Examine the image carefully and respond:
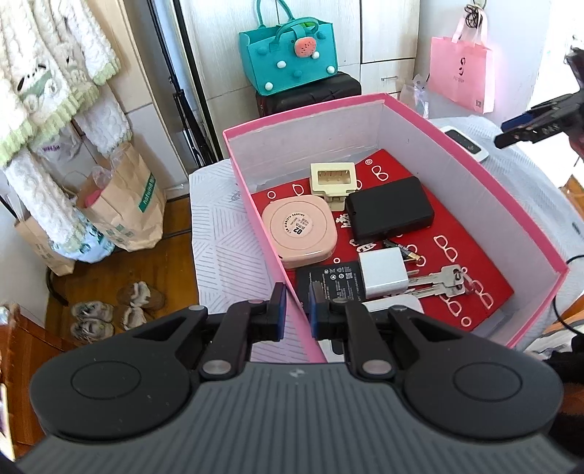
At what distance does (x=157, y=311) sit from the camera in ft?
3.082

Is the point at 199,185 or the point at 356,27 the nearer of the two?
the point at 199,185

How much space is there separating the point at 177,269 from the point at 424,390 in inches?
44.69

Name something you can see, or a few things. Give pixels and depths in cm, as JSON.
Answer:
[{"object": "pink cardboard box", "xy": [419, 151], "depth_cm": 28.2}]

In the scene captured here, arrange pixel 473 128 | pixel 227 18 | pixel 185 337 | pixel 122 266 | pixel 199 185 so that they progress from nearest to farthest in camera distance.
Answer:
pixel 185 337
pixel 199 185
pixel 473 128
pixel 227 18
pixel 122 266

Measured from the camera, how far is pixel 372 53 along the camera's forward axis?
0.991m

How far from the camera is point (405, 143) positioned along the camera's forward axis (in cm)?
30.1

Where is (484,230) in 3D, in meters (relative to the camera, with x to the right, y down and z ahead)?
(0.189, 0.005, 0.224)

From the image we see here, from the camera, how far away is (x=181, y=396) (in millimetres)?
46

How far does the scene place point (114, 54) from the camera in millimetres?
601

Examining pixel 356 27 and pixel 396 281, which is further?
pixel 356 27

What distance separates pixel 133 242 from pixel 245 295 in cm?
83.8

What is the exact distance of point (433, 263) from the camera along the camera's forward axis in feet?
0.797

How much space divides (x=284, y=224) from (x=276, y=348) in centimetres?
11.9

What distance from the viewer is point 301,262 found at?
0.845ft

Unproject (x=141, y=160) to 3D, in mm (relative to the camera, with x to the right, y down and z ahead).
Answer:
(-592, -254, 916)

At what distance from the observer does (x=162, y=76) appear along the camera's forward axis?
93.5cm

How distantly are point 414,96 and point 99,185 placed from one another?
142.4cm
